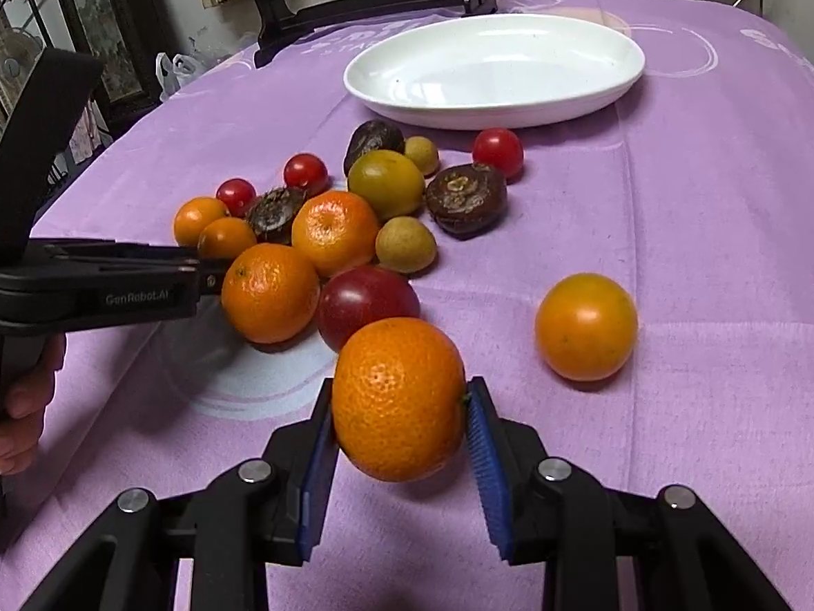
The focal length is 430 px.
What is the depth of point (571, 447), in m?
0.128
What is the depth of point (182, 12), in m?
1.280
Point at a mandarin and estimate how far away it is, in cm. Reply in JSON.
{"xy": [399, 399], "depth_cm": 9.6}
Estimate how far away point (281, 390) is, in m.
0.172
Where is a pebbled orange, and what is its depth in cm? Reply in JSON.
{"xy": [269, 293], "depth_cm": 17.1}
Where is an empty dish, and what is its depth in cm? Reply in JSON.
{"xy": [496, 70], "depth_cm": 34.4}
